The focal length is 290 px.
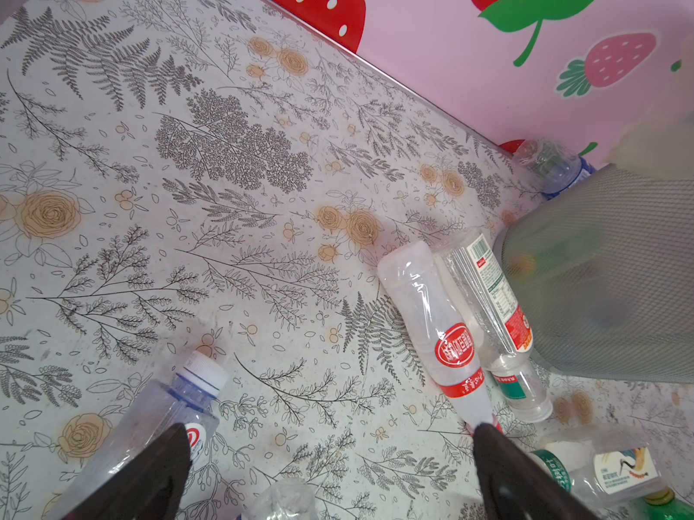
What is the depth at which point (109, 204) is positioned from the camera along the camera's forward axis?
0.794 ft

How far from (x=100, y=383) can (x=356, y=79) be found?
428 mm

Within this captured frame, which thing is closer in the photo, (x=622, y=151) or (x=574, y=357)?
(x=622, y=151)

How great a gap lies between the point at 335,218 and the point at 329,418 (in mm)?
191

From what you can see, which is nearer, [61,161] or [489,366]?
[61,161]

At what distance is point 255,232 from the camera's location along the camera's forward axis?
28.6 cm

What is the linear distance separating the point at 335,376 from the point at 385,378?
55 millimetres

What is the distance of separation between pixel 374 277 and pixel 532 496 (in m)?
0.26

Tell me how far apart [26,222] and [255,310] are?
0.18 metres

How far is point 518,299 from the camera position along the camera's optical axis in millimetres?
368

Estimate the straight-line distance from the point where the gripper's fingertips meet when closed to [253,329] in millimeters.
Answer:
183

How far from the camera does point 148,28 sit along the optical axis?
31.1cm

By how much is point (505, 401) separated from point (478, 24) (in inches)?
17.61

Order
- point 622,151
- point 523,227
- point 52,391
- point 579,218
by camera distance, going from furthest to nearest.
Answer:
point 523,227 > point 579,218 > point 622,151 > point 52,391

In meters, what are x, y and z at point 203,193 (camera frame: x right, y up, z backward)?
(-0.140, 0.059, -0.278)

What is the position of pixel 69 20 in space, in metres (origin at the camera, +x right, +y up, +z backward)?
(-0.269, 0.217, -0.279)

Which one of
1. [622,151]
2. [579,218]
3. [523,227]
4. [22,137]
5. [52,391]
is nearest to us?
[52,391]

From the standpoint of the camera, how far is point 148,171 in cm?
26.3

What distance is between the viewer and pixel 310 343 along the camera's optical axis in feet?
0.90

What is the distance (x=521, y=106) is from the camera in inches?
18.69

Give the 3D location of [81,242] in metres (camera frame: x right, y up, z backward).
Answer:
(-0.214, 0.013, -0.225)

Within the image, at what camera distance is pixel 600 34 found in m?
0.39

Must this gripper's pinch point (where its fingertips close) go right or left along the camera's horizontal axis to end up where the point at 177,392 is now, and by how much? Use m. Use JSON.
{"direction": "left", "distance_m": 0.109}

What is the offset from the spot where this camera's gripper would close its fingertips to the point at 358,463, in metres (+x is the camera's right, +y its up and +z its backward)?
(0.016, -0.117, -0.165)

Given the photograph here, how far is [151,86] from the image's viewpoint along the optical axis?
29.0 cm

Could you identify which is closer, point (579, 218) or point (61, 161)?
point (61, 161)

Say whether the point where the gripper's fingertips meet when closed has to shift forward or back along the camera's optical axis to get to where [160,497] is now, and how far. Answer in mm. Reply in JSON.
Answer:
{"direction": "back", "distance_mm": 18}
